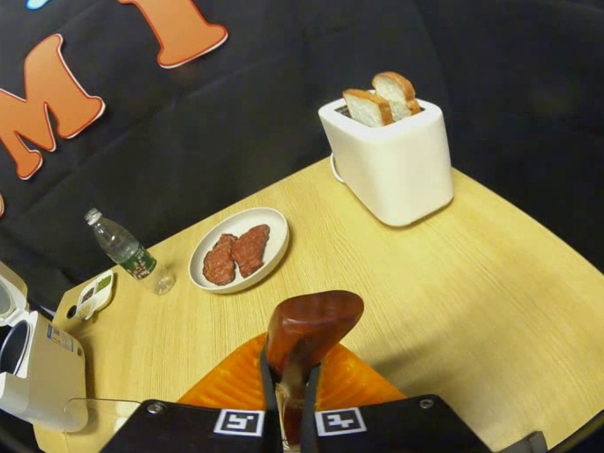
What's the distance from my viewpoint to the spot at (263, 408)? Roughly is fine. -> 8 cm
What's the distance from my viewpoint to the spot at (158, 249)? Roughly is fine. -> 64 cm
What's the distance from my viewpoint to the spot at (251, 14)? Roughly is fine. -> 41 cm
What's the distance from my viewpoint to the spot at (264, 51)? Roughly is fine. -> 47 cm
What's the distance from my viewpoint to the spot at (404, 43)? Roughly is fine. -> 51 cm
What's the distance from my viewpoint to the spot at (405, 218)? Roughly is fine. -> 35 cm
